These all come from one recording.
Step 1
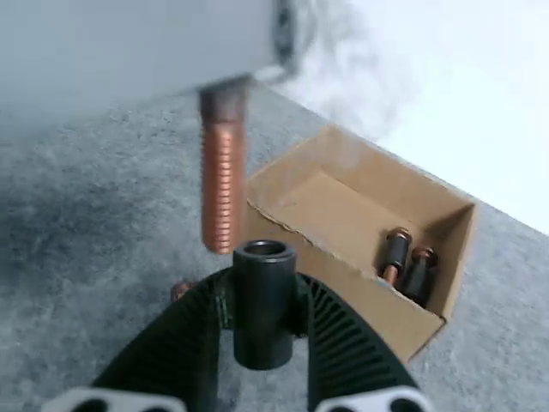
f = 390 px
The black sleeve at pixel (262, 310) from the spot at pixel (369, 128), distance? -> Close to 16.0in.
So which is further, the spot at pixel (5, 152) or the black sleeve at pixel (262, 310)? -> It's the spot at pixel (5, 152).
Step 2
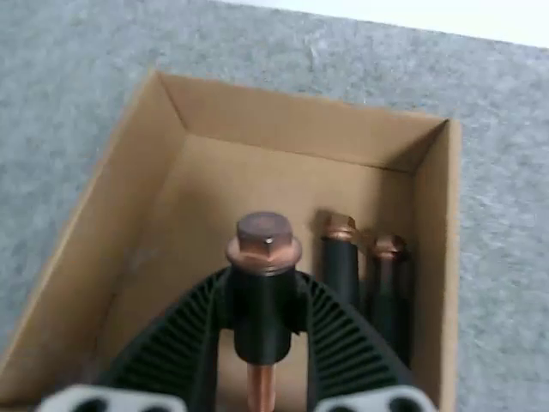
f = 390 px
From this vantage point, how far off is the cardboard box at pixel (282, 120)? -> 8.1in, roughly.
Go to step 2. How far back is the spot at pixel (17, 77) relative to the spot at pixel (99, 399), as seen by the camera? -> 8.1in more distance.
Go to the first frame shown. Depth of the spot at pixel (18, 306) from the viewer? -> 8.2in, roughly.
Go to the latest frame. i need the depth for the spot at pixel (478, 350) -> Roughly 7.0in.
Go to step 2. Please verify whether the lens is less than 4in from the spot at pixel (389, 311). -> no
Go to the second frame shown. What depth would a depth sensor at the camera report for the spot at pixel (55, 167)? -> Roughly 9.4in from the viewpoint.
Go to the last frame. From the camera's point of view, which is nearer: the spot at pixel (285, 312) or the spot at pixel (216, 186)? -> It looks like the spot at pixel (285, 312) is nearer.
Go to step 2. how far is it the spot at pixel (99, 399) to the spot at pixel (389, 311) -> It comes to 5.1in.
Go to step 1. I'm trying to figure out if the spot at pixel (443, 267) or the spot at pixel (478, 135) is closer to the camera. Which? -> Going with the spot at pixel (443, 267).
